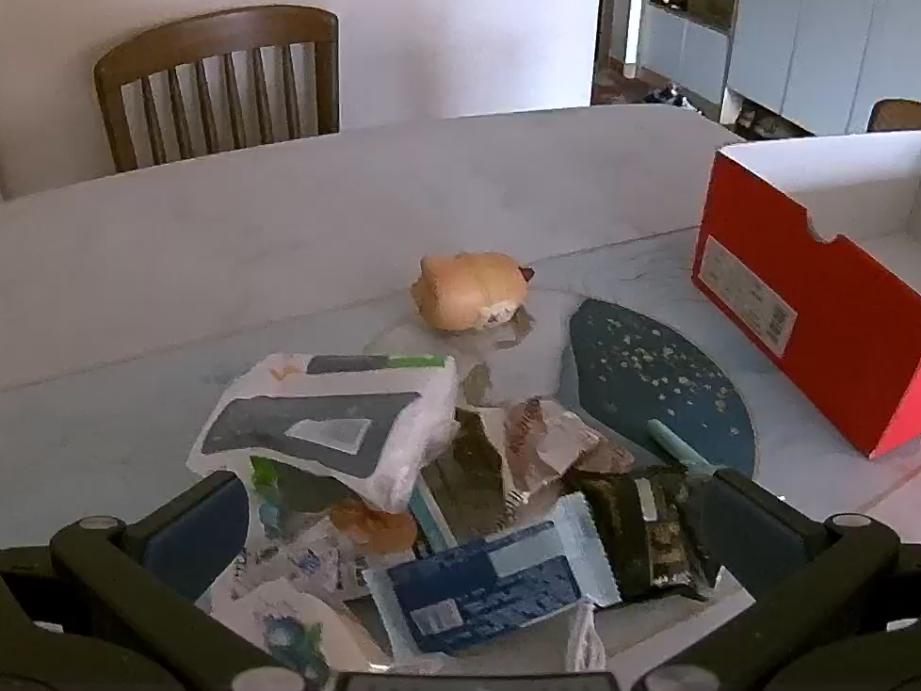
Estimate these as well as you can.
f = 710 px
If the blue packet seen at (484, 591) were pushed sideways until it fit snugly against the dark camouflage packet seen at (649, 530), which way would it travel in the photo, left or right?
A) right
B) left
A)
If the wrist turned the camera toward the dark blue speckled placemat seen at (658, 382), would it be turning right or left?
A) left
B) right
B)
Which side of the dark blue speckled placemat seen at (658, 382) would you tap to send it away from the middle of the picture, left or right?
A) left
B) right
A)
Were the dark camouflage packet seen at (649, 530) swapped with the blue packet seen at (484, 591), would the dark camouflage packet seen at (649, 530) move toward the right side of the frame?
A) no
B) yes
A)
